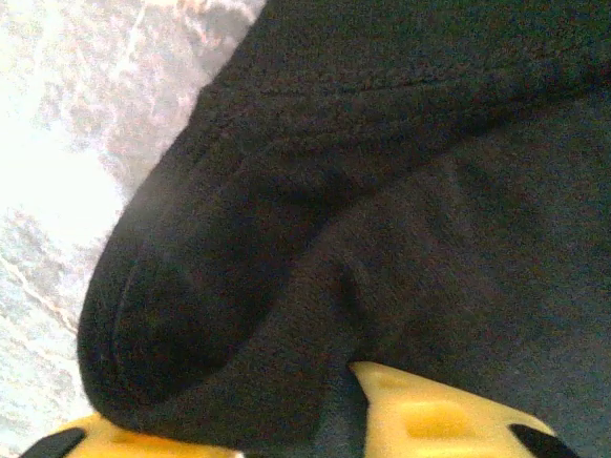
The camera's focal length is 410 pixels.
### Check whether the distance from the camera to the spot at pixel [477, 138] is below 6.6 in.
Yes

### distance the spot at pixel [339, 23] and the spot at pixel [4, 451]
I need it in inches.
About 5 in.

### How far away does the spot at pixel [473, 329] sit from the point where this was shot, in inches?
About 4 in from the camera.

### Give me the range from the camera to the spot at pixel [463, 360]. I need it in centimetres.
Estimated at 9 cm.

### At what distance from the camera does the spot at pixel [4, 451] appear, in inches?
That's 4 in.

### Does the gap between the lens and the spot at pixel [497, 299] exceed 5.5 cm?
Yes

